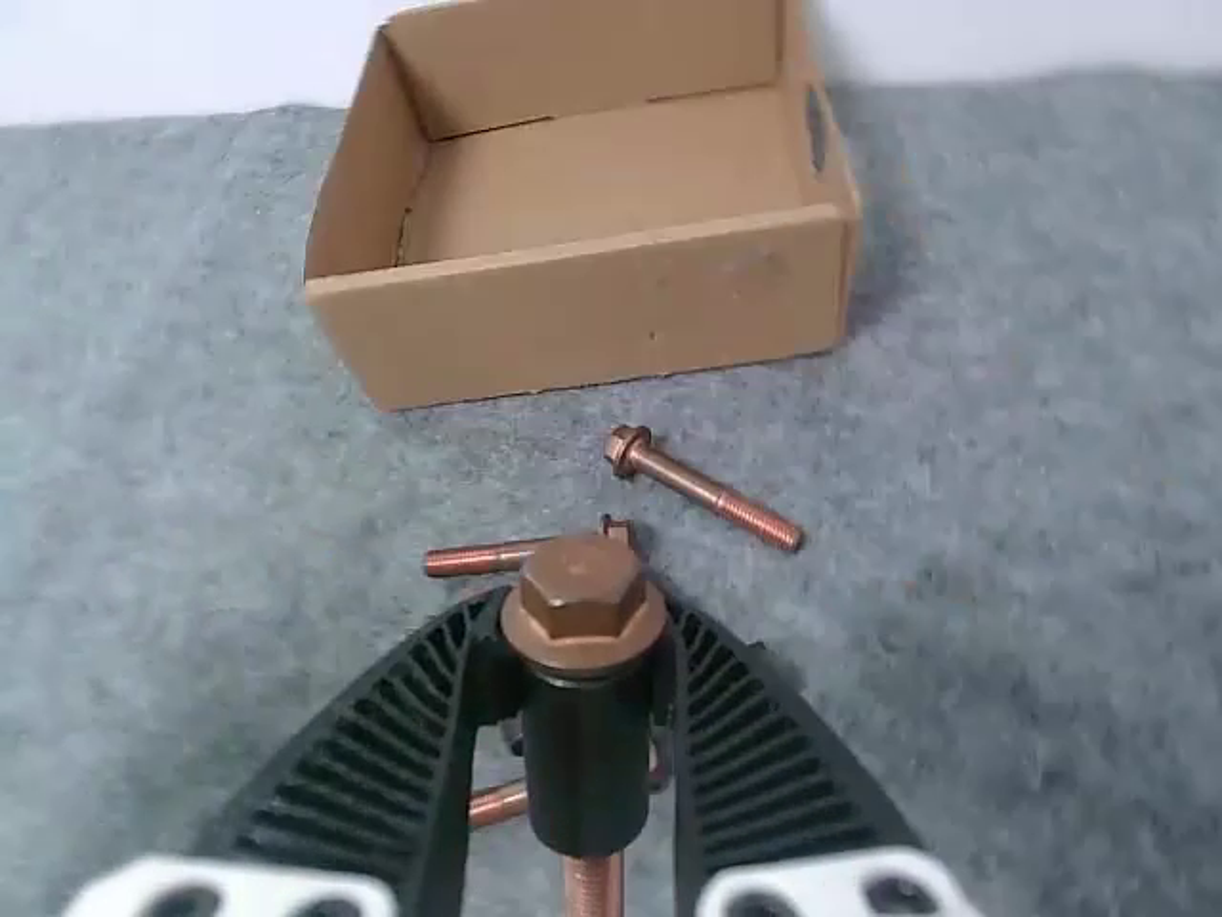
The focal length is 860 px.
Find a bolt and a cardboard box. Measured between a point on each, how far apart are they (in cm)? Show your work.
Bolt: pixel (631, 449), depth ~ 30.2 cm
Cardboard box: pixel (579, 191), depth ~ 40.5 cm
Difference across the image ~ 12.5 cm
Depth difference = 40.5 - 30.2 = 10.3 cm
Straight-line distance = sqrt(difference across the image**2 + depth difference**2) = sqrt(12.5**2 + 10.3**2) = 16.2 cm
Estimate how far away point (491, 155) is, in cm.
43.2
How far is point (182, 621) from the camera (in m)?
0.309
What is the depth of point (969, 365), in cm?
31.5
